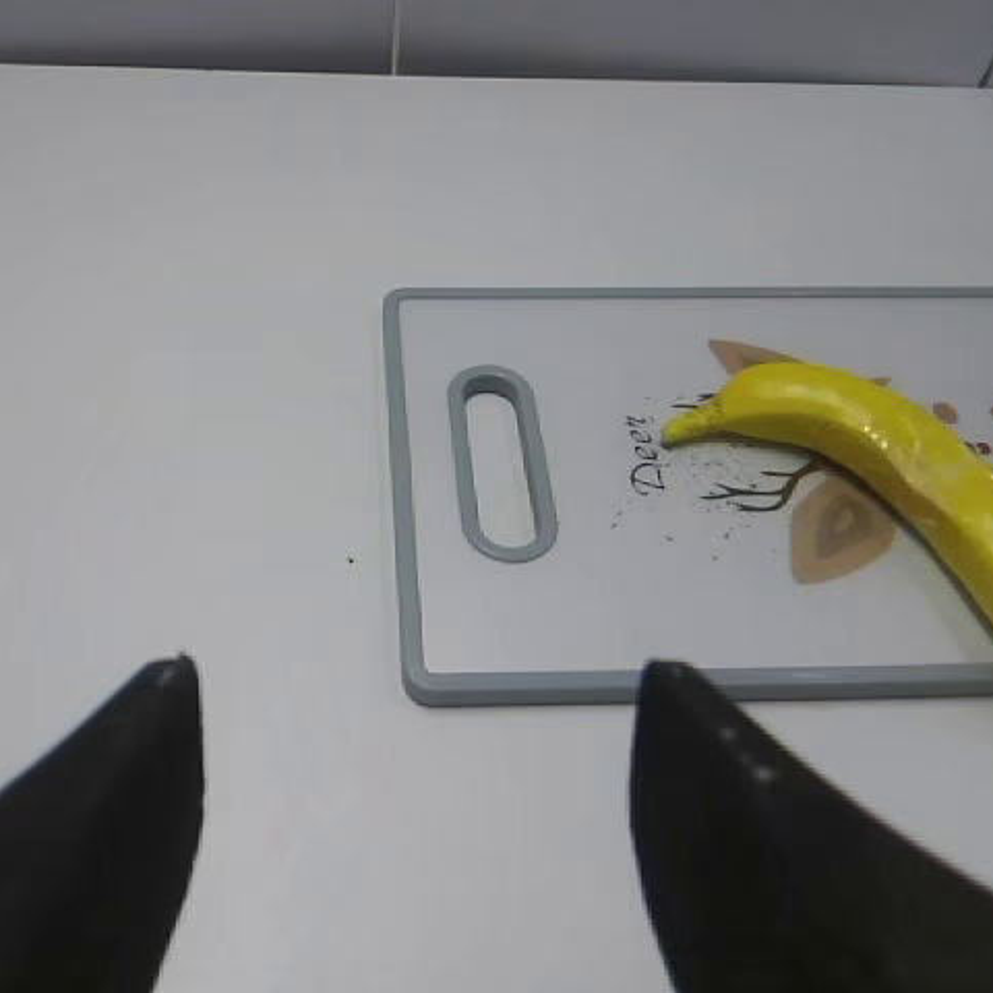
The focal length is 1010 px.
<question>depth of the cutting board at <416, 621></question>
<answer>approximately 39.1 cm</answer>
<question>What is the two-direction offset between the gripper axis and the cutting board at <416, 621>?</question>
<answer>0.2 cm right / 12.0 cm down</answer>
